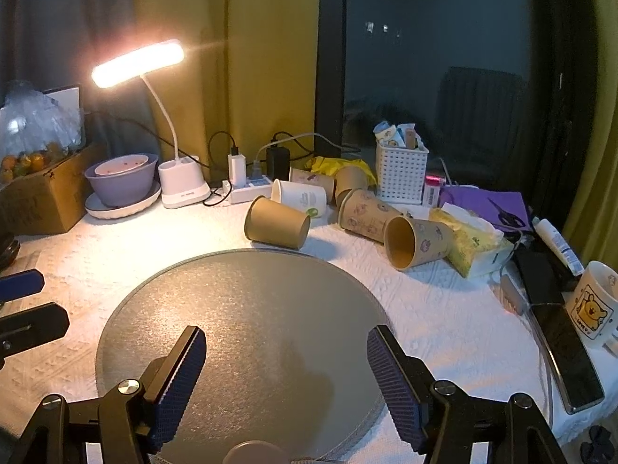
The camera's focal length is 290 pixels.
### What's the depth of the white cup seen at (307, 198) in this frame?
The white cup seen at (307, 198) sits about 0.471 metres away.

### Not the length, the width: how wide is the plain brown paper cup seen at (275, 224)?
That'd be about 0.059 metres.

### Tell me the distance between the camera and the white basket.
Its depth is about 0.526 metres.

### The plain brown paper cup seen at (275, 224): how long?
Probably 0.089 metres.

